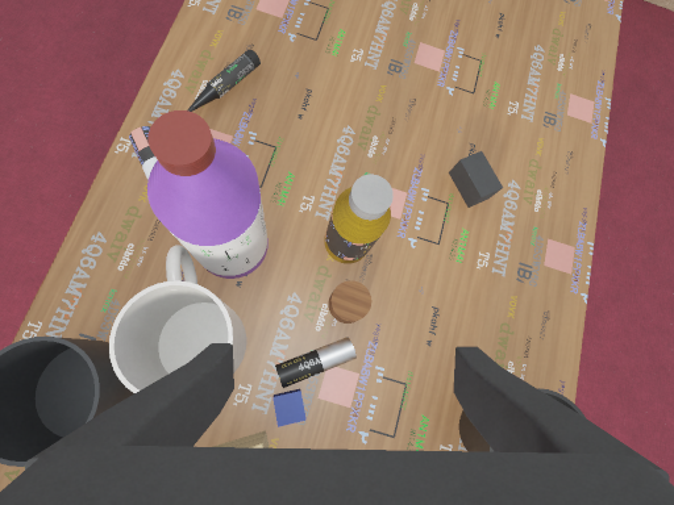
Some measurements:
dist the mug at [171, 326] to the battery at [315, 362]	132 millimetres.
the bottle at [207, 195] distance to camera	227 millimetres.
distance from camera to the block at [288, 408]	338 millimetres.
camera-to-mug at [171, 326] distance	362 millimetres.
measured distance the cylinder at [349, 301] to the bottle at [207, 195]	177 millimetres.
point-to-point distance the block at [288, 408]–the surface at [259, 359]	53 millimetres.
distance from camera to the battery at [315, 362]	352 millimetres.
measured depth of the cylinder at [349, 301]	363 millimetres.
